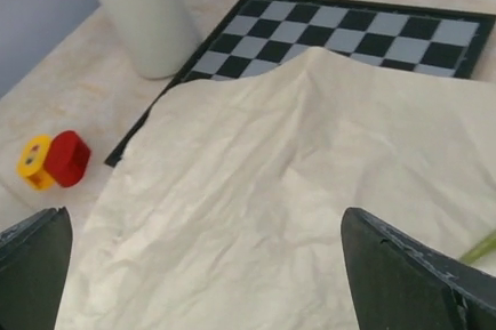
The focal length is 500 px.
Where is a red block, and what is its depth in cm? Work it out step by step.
Location: (68, 158)
Opposite edges: (50, 173), (85, 143)
Size in pixels = sqrt((85 - 50)^2 + (173 - 143)^2) = 46 px
Physical size ≈ 5.3 cm
Depth = focal length * physical size / size in pixels = 500 * 5.3 / 46 = 57.6 cm
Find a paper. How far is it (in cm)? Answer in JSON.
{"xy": [206, 324], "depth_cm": 40.4}
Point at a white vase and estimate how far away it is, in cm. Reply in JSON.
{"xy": [142, 3], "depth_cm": 56.6}
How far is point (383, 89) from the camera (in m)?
0.459
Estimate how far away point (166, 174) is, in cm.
50.3
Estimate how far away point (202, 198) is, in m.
0.464
